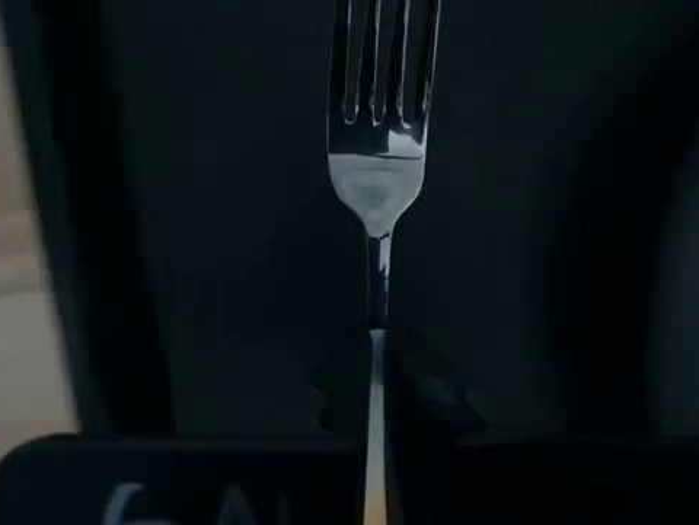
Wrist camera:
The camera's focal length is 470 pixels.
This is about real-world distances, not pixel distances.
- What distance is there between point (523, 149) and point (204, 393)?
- 12.3 cm or so.
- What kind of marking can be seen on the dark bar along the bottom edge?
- It has pale, partly visible lettering on it.
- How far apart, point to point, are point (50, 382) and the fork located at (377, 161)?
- Estimated: 11.7 cm.
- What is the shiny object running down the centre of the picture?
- A metal fork
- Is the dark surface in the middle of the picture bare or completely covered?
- Mostly bare
